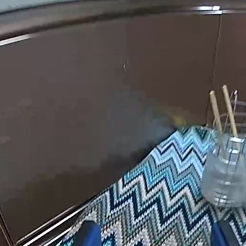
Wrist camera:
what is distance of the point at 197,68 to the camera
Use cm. 62.0 centimetres
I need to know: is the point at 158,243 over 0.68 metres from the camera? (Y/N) N
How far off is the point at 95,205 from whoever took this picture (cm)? 42.4 centimetres
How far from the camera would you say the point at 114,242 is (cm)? 37.1 centimetres
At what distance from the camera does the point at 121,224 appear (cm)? 40.0 centimetres
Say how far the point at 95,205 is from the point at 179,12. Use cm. 36.9 centimetres
